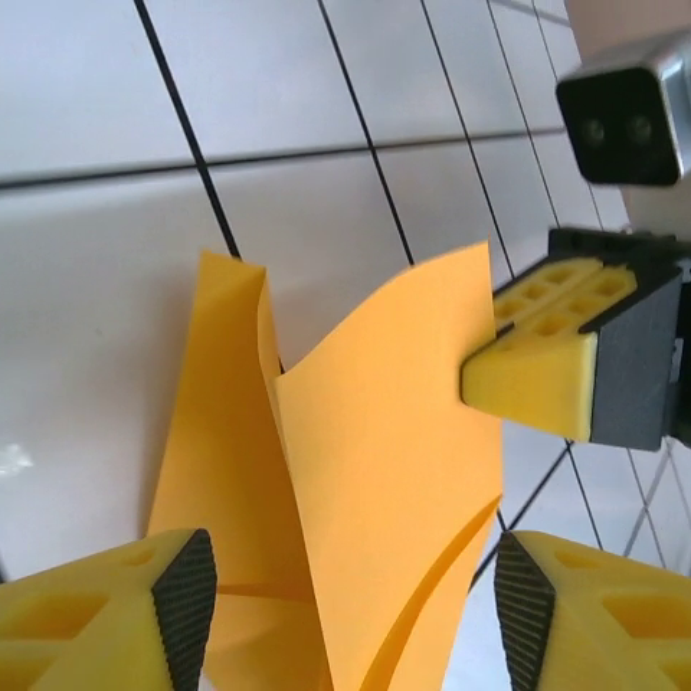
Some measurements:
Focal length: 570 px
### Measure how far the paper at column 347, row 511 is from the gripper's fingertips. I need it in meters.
0.041

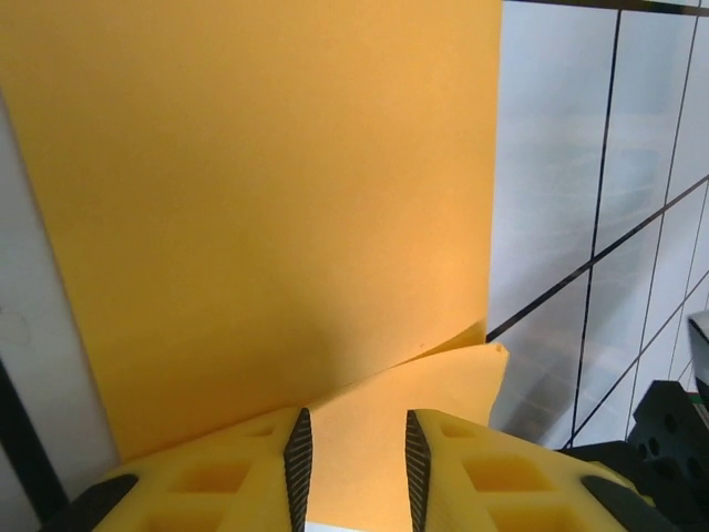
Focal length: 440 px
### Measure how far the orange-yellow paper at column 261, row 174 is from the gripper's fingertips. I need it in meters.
0.056

